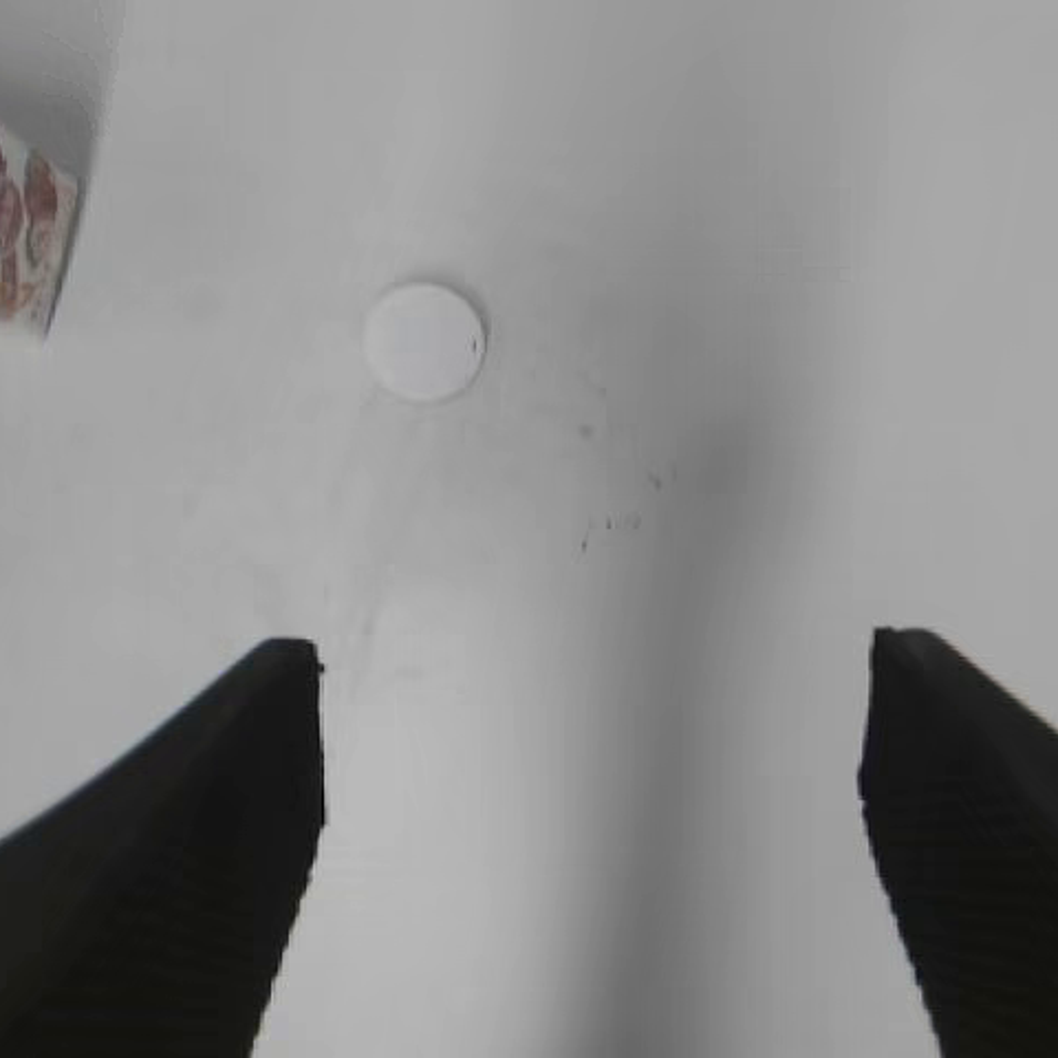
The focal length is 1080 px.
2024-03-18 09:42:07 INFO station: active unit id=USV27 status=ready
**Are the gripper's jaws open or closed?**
Open

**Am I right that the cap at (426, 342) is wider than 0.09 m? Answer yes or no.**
no

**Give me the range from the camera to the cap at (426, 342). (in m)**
around 0.354 m

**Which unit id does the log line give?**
The log line gives the unit id as USV27.

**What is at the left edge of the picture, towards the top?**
Something white with a reddish-brown pattern

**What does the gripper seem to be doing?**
Perhaps reaching for a white disc

